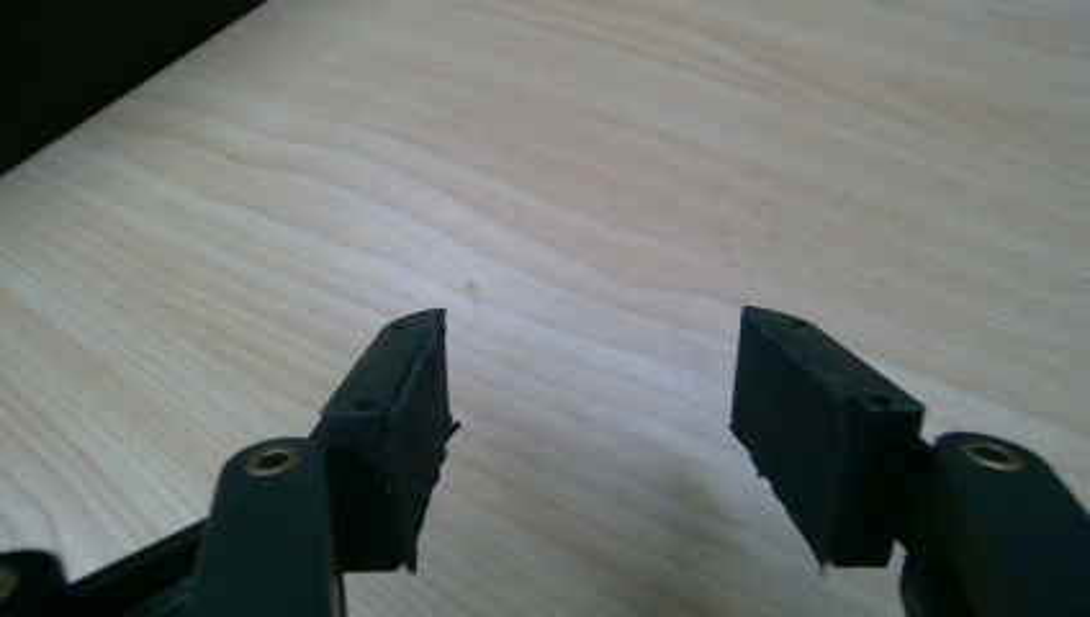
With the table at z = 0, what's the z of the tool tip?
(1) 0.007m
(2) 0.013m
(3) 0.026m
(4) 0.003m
3
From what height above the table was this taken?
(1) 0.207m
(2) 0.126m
2
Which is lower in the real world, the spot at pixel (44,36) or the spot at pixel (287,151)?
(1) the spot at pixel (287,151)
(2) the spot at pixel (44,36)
1
